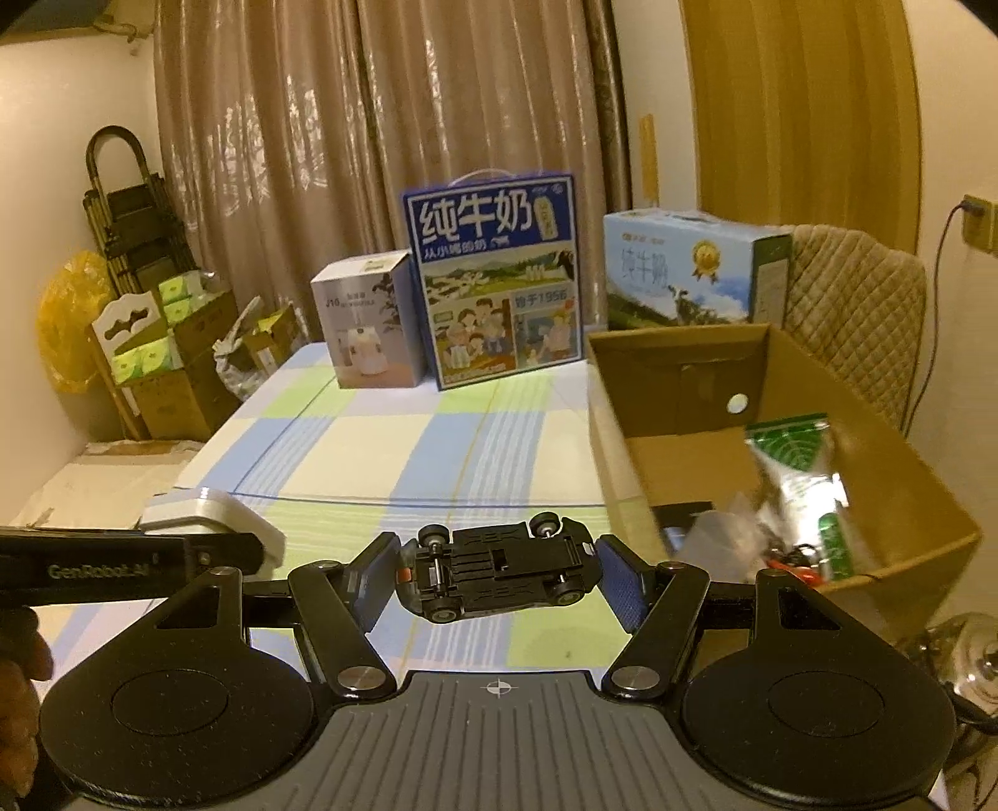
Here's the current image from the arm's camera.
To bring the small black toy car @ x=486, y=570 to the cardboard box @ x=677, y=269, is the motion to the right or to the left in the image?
Right.

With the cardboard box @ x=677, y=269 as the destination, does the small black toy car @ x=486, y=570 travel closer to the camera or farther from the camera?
Farther.

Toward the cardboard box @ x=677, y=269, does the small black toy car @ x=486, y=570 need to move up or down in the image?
Up.

